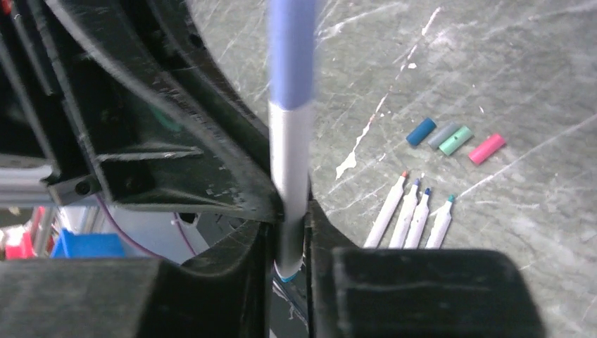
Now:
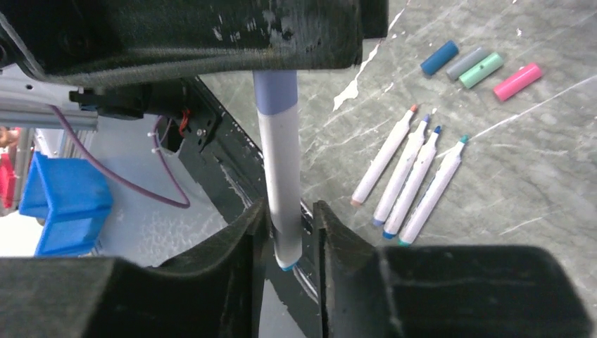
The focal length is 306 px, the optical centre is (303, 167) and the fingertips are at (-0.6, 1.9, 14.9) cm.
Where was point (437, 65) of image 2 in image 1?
[420, 137]
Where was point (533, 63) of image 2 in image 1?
[496, 133]
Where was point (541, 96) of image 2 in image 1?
[509, 159]
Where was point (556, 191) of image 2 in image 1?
[537, 240]
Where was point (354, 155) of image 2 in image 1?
[358, 218]
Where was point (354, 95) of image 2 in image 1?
[353, 165]
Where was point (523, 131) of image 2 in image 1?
[499, 189]
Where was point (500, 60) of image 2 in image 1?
[469, 132]
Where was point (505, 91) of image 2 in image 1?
[478, 157]
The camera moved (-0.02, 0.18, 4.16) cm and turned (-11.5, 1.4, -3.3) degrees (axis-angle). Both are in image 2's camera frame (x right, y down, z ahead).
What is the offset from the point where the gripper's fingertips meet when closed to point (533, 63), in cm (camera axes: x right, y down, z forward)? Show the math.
Match in image 1: (496, 133)
Lens distortion: small
Corrected for the turn = (496, 133) rotated by (11.5, -1.4, 3.3) degrees = (497, 81)
Shift in x = 497 - 533 = -36 px
Pixels from centre = 497 - 303 = 194 px
Depth = (focal length * move right - pixels from centre * move ahead) / shift = (306 * (-0.02) - 194 * 4.16) / (-36) = (-6.12 - 807.04) / (-36) = -813.16 / (-36) = 22.6 cm
Right of the camera ≈ 17.2 cm
Down from the camera ≈ -7.8 cm
From the fingertips = (right, down, depth) - fingertips = (17.2, -7.8, 22.6) - (-0.6, 1.9, 14.9) = (17.8, -9.7, 7.7) cm
Would closing now pinch that exact spot? no
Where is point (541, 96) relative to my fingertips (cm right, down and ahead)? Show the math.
Match in image 1: (509, 159)
Lens distortion: small
Corrected for the turn = (509, 159) rotated by (11.5, -1.4, 3.3) degrees = (504, 109)
Shift in x = 504 - 541 = -37 px
Pixels from centre = 504 - 303 = 201 px
Depth = (focal length * move right - pixels from centre * move ahead) / shift = (306 * (-0.02) - 201 * 4.16) / (-37) = (-6.12 - 836.16) / (-37) = -842.28 / (-37) = 22.8 cm
Right of the camera ≈ 17.9 cm
Down from the camera ≈ -5.3 cm
From the fingertips = (right, down, depth) - fingertips = (17.9, -5.3, 22.8) - (-0.6, 1.9, 14.9) = (18.5, -7.2, 7.9) cm
Would closing now pinch that exact spot? no
